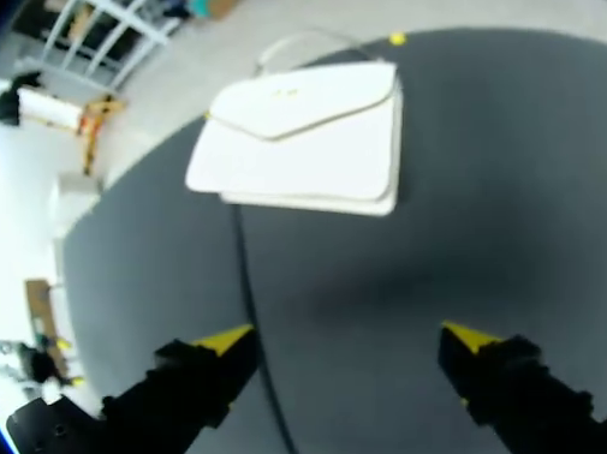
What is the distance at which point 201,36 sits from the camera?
408 millimetres

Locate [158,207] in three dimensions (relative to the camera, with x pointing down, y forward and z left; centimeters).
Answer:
(-3.3, 36.9, 23.9)

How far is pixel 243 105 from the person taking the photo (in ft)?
0.737

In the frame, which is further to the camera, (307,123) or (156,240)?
(156,240)

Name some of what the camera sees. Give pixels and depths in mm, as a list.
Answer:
- bag (302, 137): 193 mm

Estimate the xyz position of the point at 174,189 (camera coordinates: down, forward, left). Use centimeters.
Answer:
(-5.7, 35.1, 19.7)

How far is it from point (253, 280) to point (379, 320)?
0.459 feet

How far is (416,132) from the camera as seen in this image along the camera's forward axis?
212mm

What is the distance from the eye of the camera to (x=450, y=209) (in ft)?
0.639

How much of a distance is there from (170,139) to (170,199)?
10.9cm

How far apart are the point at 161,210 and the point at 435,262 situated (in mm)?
383

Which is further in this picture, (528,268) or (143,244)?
(143,244)

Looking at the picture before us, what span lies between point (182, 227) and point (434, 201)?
31.7 cm

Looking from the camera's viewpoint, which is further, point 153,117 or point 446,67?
point 153,117

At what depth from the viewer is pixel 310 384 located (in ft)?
0.777

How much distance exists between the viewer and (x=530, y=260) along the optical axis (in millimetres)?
157

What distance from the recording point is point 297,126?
0.634 feet

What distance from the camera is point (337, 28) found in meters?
0.264
